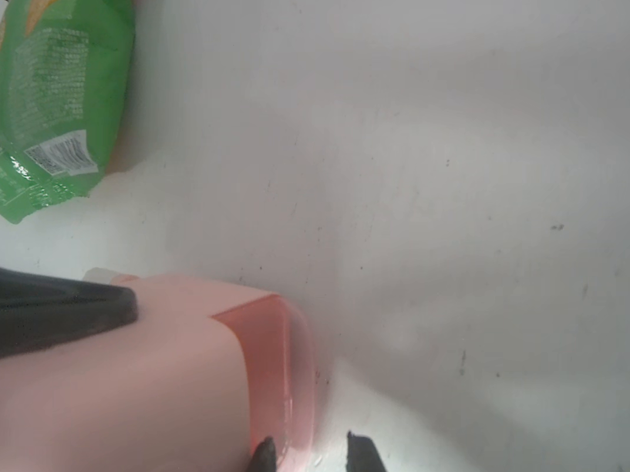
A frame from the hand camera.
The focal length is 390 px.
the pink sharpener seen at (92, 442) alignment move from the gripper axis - 3.8cm left / 2.5cm up.
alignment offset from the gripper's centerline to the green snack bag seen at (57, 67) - 10.5cm left / 7.0cm up.
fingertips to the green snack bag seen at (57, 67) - 17.7cm.
